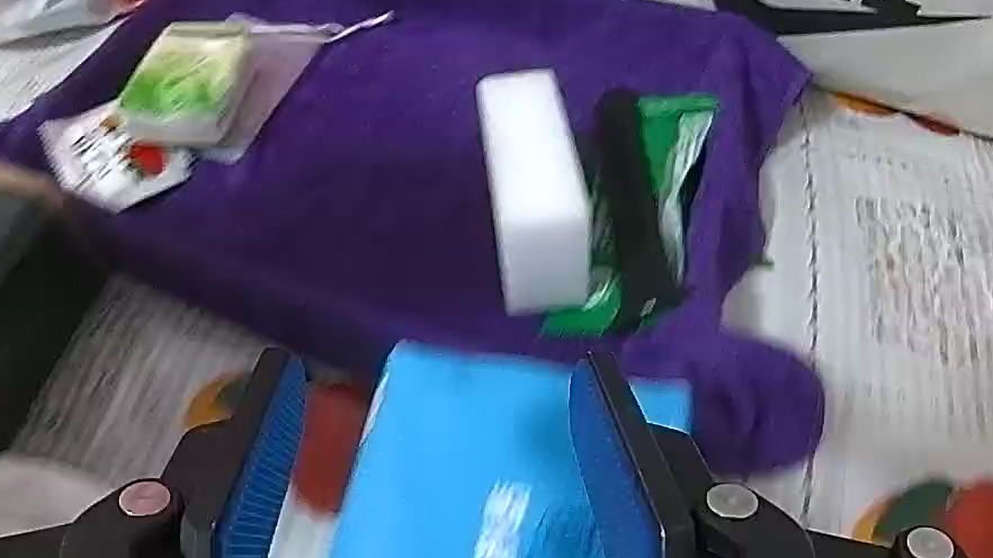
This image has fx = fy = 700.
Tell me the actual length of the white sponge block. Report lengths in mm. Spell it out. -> Ninety-three millimetres
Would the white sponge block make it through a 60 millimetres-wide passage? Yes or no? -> Yes
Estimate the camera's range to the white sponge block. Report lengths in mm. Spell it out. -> Two hundred thirty-eight millimetres
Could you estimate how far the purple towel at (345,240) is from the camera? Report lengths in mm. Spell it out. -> Two hundred ninety-two millimetres
